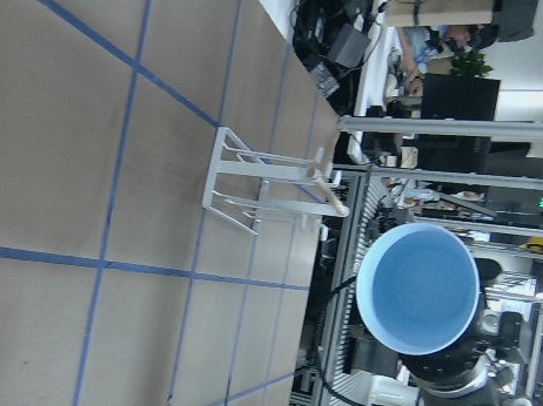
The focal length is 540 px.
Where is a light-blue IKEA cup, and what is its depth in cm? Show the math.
Location: (417, 279)
Opposite edges: (417, 223), (417, 354)
Size in the image = 354 - 223 = 131 px
Real size: about 10.1 cm
Depth = focal length * real size / size in the image = 540 * 10.1 / 131 = 41.6 cm
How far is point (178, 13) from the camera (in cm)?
70.1
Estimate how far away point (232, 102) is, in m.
0.881
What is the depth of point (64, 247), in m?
0.577
